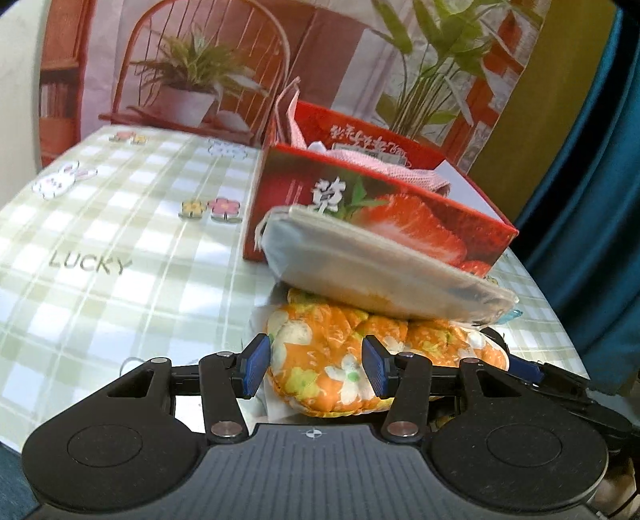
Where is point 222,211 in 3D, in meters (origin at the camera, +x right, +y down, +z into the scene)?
(-0.109, -0.064, 0.328)

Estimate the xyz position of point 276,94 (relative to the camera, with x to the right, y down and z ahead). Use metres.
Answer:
(-0.086, -0.363, 0.550)

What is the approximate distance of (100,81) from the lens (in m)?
0.47

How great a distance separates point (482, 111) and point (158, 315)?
0.73 metres

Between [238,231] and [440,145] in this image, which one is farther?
[440,145]

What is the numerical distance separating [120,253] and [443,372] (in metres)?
0.27

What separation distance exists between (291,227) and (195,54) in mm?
596

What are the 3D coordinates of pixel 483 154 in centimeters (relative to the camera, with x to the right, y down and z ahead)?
(41.7, -28.5, 63.2)

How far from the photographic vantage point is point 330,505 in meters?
0.04

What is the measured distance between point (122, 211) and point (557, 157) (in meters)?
0.99

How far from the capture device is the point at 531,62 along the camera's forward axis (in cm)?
45.8

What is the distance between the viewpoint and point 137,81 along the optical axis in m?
0.49

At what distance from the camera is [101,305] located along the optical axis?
19.0cm

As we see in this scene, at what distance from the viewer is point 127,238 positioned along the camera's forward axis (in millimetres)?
249

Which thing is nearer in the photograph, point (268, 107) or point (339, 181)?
point (339, 181)

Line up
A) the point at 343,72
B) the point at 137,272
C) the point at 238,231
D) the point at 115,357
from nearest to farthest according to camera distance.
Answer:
the point at 115,357, the point at 137,272, the point at 238,231, the point at 343,72

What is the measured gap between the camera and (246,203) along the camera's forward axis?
14.11 inches

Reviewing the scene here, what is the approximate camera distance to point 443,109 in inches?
21.98

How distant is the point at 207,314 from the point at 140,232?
0.12 metres

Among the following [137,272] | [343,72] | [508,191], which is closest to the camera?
[137,272]

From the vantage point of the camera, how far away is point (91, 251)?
222mm

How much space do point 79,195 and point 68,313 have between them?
0.597ft

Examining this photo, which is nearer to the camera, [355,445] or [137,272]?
[355,445]
